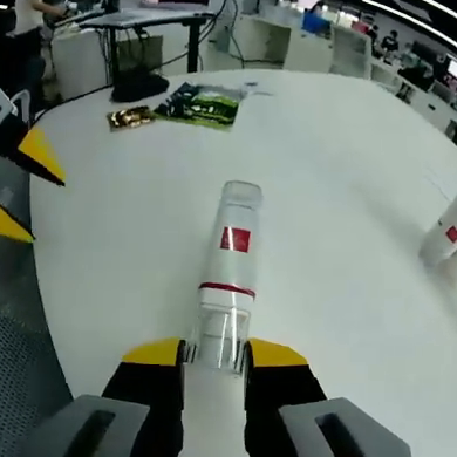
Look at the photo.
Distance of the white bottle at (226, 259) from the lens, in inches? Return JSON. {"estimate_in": 5.0}
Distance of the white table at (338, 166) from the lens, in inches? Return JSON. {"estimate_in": 11.2}
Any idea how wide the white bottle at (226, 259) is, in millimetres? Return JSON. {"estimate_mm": 25}
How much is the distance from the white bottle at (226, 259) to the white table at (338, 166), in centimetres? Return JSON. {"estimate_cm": 24.0}
